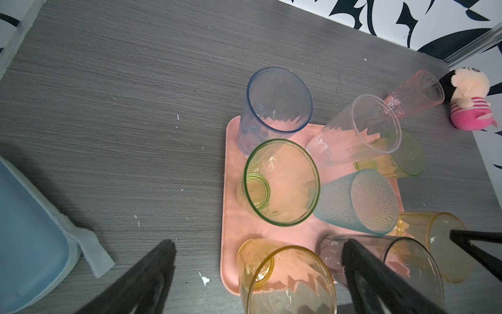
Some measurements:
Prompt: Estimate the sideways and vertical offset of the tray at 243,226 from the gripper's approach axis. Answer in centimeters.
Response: Move 2.1 cm to the left and 14.5 cm down.

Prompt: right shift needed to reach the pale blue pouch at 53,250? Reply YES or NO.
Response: NO.

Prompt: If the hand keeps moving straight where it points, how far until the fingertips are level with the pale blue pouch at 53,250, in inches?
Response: The pale blue pouch at 53,250: 2.7 in.

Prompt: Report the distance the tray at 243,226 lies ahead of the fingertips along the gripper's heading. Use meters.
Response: 0.143 m more.

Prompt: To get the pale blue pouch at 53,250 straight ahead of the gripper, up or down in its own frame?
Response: Move the gripper down.

